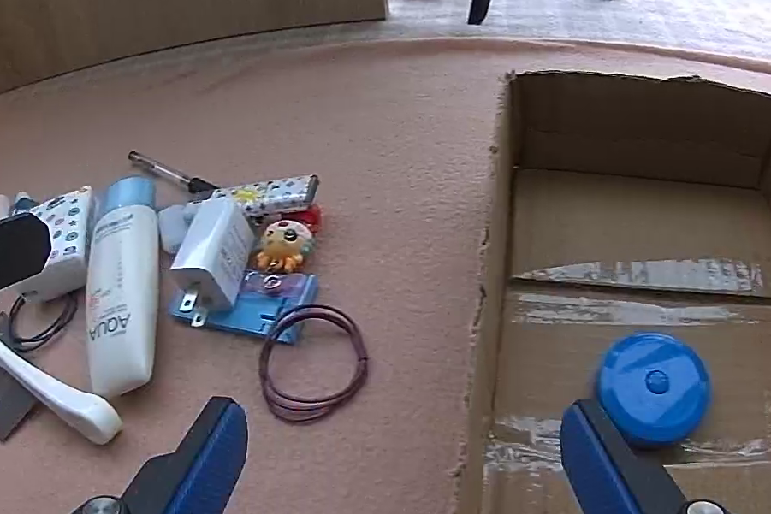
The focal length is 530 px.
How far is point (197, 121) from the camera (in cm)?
37.0
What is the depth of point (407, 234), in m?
0.276
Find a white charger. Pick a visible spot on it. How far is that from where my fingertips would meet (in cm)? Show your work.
Where the fingertips would meet: pixel (405, 412), depth ≈ 12.9 cm
White charger: pixel (210, 257), depth ≈ 23.4 cm
Forward = object depth − fingertip depth = 23.4 − 12.9 = 10.5 cm
Right of the fingertips ≈ -8.9 cm
Down from the fingertips ≈ -4.1 cm
Straight-line distance = √(forward² + right² + down²) = √(10.5² + (-8.9)² + (-4.1)²) = 14.4 cm
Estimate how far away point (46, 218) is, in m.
0.288
